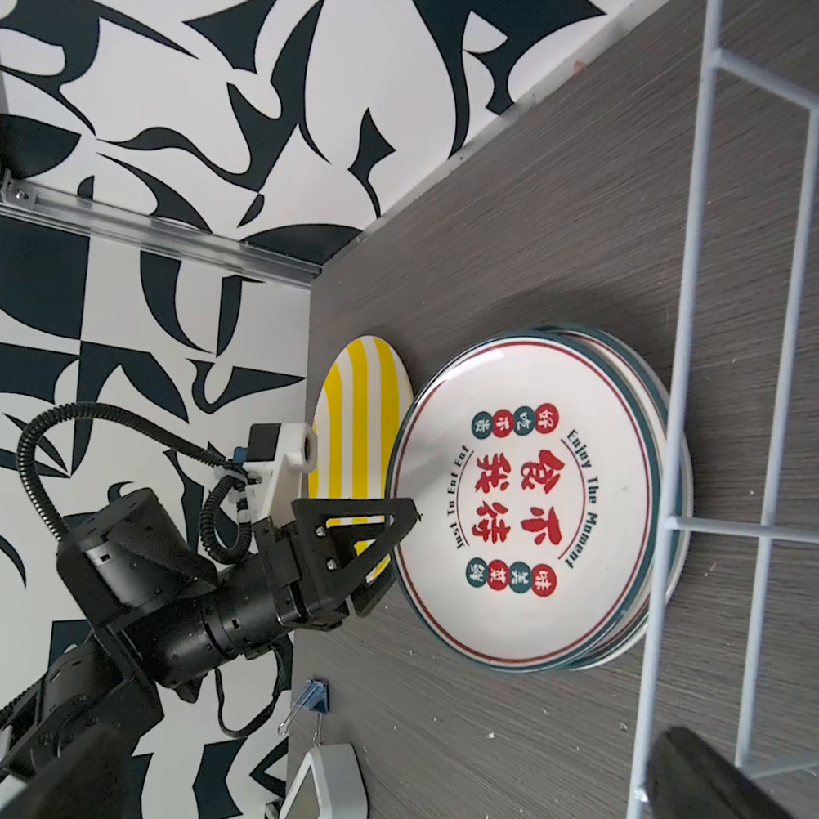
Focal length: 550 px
Prompt: How far is the top plate at column 521, row 456 in front of your fingers, counting only the direction they point? (in inches)
Response: about 10.3 inches

Prompt: Gripper needs to go left or right to reach the top plate at column 521, row 456?
Response: right

